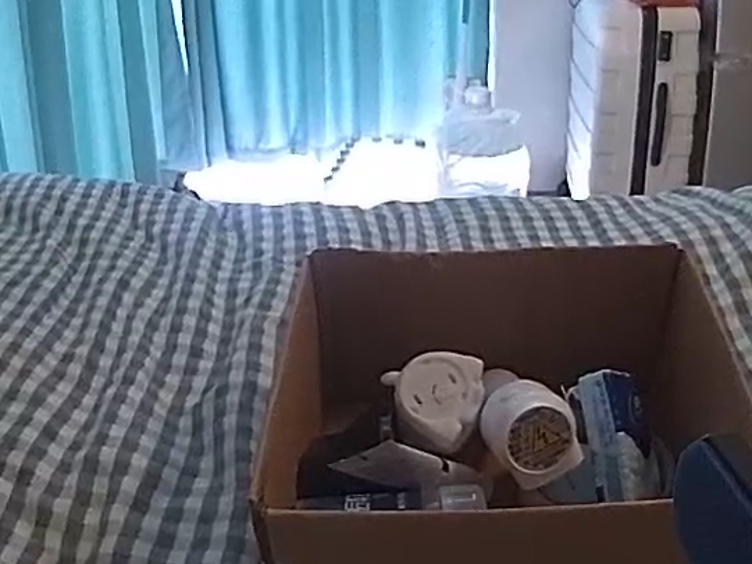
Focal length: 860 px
Input: Poking the blue tissue pack so it moves away from the image's vertical centre line: right or left side?
Output: left
Input: Which direction of camera yaw, right or left, would take the blue tissue pack farther from the middle of the image?
Output: left
